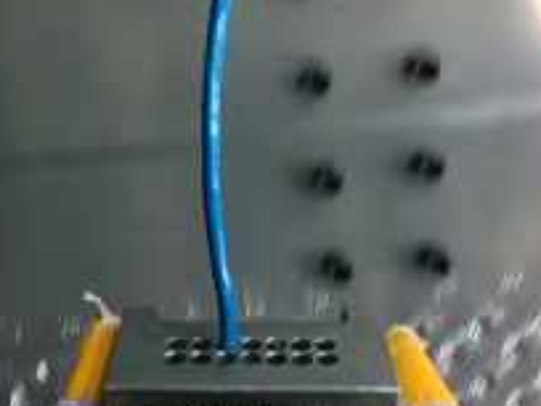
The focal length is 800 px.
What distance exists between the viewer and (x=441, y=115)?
235mm

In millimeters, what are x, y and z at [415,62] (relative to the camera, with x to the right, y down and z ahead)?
(41, -40, 231)

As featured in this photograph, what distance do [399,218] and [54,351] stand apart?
117mm

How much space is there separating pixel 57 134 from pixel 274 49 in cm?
6.9

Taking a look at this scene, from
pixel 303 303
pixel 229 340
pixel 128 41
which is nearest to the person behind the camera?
pixel 229 340

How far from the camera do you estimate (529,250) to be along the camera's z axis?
246mm

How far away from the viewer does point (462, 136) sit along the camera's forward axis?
9.32 inches

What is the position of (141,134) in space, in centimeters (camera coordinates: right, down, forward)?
(-3.8, -2.0, 23.6)

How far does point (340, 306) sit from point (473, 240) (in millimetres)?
45

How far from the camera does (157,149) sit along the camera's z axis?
0.237 meters

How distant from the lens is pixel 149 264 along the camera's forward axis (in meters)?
0.246

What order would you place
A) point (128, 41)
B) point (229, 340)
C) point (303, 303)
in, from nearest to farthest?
point (229, 340) → point (128, 41) → point (303, 303)

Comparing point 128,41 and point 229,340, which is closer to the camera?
point 229,340

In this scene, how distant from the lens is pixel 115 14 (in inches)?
8.96

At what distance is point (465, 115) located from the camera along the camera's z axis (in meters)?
0.235

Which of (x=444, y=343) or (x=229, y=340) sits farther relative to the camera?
(x=444, y=343)

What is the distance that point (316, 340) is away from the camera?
12.0cm

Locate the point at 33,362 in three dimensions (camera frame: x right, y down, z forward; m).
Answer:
(-0.077, 0.052, 0.255)

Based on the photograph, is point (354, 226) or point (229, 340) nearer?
point (229, 340)

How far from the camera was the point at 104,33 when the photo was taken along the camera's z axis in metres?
0.229

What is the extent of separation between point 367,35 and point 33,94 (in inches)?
3.87

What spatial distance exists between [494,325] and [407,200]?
50mm

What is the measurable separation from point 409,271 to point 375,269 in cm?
1.1
